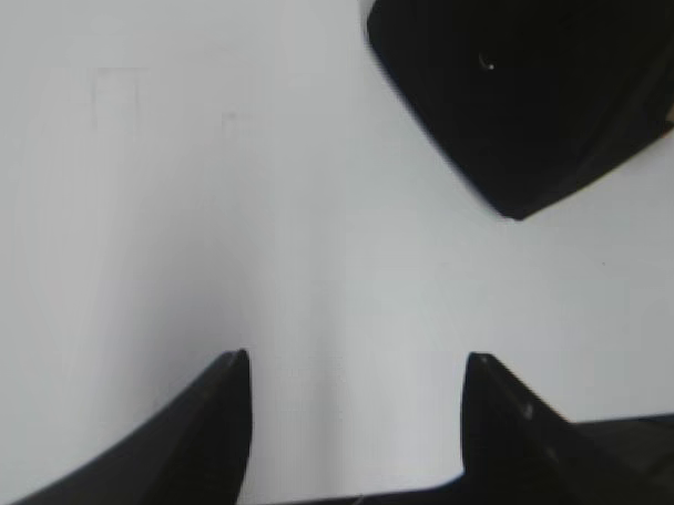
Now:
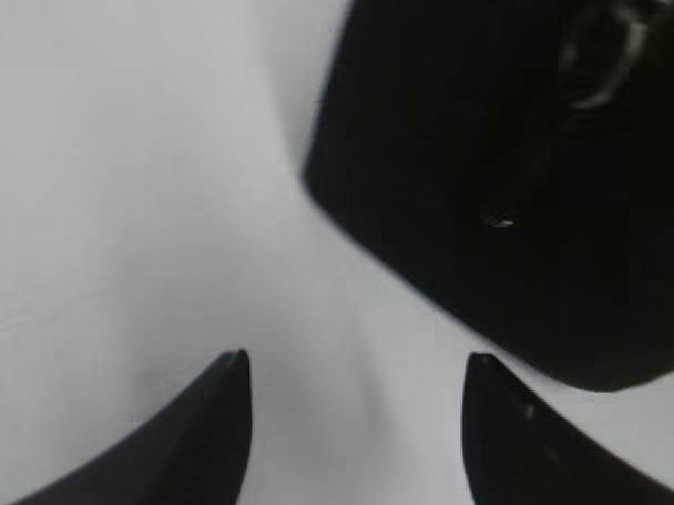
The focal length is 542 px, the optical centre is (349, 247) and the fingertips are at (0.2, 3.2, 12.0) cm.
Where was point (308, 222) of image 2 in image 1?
[363, 70]
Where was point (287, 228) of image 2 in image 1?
[344, 71]
